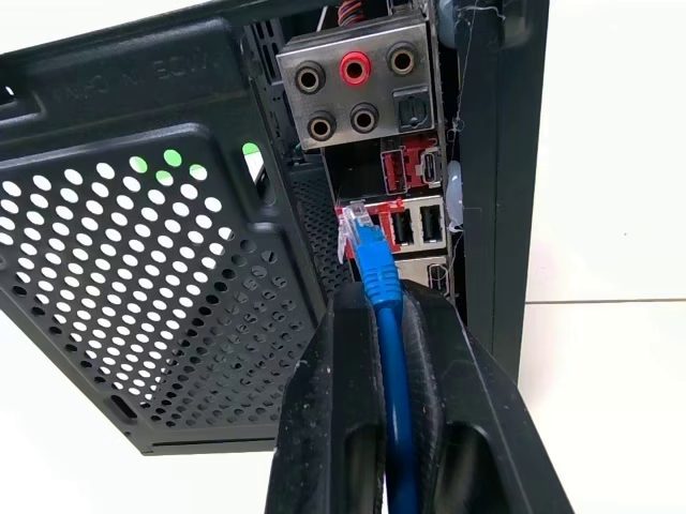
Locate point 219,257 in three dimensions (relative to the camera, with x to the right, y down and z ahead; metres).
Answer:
(-0.038, 0.000, 0.135)

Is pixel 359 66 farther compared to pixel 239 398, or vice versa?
pixel 239 398

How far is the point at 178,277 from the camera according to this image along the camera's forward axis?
0.464 ft

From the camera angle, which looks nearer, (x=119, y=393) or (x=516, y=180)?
(x=516, y=180)

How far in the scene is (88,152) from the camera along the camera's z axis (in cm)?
11.5

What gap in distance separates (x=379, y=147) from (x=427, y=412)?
0.087 m

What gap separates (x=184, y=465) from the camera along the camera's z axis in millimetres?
212

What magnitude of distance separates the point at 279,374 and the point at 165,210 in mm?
83

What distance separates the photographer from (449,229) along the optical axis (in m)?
0.127

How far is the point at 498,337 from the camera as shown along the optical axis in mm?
150

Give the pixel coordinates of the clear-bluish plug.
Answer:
(360, 237)

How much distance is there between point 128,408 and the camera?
0.649ft

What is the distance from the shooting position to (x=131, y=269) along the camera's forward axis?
0.140m

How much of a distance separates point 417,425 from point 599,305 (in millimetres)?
202

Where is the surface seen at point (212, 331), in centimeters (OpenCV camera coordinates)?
(-4.7, 2.8, 15.9)

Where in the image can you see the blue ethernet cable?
[393,364]

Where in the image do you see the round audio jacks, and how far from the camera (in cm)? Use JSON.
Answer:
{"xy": [356, 71], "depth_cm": 10.4}

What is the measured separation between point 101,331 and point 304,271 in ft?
0.282

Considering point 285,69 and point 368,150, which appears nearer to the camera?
point 285,69

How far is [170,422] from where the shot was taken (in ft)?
0.648
